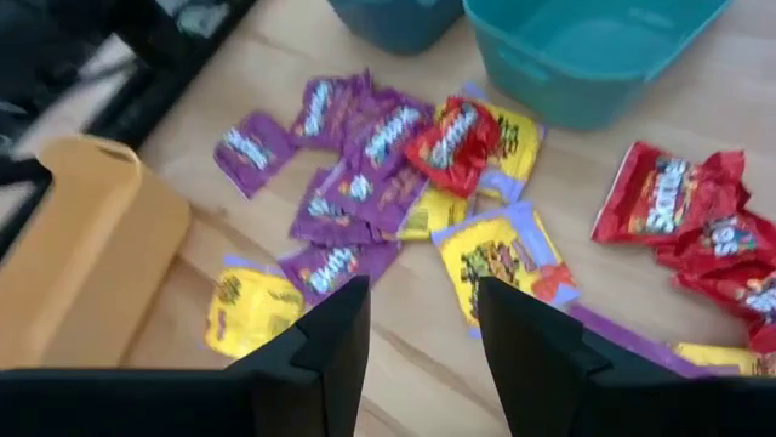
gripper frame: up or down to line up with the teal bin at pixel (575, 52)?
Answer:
In the tool frame, pointing straight at the teal bin at pixel (575, 52) requires the gripper to move up.
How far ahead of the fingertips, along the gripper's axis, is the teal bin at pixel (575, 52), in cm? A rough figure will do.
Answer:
In the gripper's forward direction, the gap from the tips to the teal bin at pixel (575, 52) measures 26 cm.
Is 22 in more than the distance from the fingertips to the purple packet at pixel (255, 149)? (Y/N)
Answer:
Y.
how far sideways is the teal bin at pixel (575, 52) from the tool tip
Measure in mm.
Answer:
The side offset from the fingertips to the teal bin at pixel (575, 52) works out to 147 mm right.
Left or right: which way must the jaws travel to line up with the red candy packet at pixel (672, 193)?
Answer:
To bring the tool in line with the red candy packet at pixel (672, 193), nudge it right.
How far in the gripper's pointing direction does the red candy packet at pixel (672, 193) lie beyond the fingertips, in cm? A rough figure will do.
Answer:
The along-axis distance from the fingertips to the red candy packet at pixel (672, 193) works out to 15 cm.
